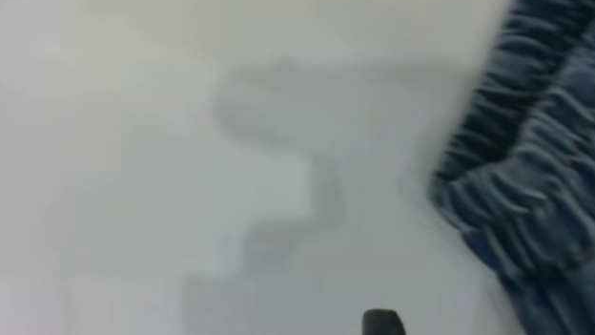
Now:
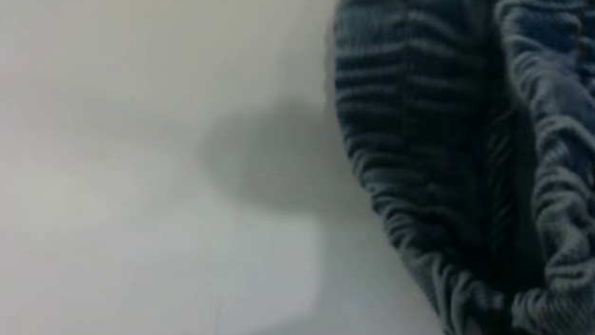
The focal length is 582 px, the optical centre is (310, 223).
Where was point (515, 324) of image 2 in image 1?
on the gripper
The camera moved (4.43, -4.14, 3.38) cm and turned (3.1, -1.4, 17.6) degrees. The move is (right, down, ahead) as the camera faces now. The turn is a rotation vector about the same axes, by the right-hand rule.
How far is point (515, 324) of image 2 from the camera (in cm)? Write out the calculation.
Same point in image 1: it moves with the camera, so can't triangulate
Estimated depth ~ 11.9 cm
